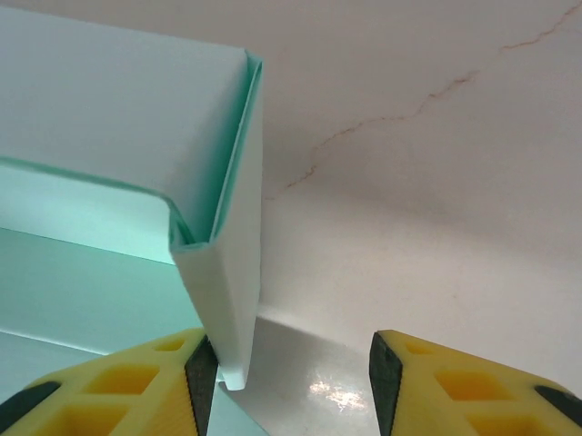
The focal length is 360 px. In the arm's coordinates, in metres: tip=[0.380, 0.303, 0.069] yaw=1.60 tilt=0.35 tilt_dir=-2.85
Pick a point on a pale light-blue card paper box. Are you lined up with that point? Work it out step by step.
Pale light-blue card paper box: pixel (132, 129)
Spot straight below the gripper: (306, 285)
Gap right in the picture ~ -0.027 m
Gap up in the picture ~ 0.053 m
Picture right, in the arm's axes = (cos(yaw), sin(yaw)) = (cos(1.60), sin(1.60)) = (-0.029, 1.000)
Picture up, in the arm's axes = (-sin(yaw), cos(yaw)) = (-1.000, -0.029)
Move = gap right * picture right + gap up * picture up = -0.027 * (-0.029, 1.000) + 0.053 * (-1.000, -0.029) = (-0.052, -0.029) m
Goal = tip + move = (0.380, 0.303) + (-0.052, -0.029) = (0.328, 0.274) m
Length of the move = sqrt((-0.052)**2 + (-0.029)**2) = 0.060 m
Lined up (within 0.02 m)? 0.060 >= 0.02, so no
